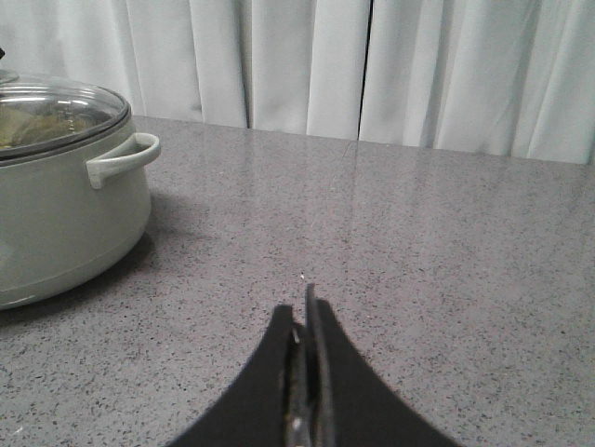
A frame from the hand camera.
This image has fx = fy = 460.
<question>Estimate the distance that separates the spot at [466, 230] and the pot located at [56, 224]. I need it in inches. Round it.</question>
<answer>16 inches</answer>
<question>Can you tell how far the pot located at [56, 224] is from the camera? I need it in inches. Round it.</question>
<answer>14 inches</answer>
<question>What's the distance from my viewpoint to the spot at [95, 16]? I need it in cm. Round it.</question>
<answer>81 centimetres</answer>
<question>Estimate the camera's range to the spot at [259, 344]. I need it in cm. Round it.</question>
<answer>9 centimetres</answer>
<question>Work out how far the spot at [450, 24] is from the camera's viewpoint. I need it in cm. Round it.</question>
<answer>69 centimetres</answer>
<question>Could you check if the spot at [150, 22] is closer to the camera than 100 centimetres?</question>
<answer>Yes</answer>
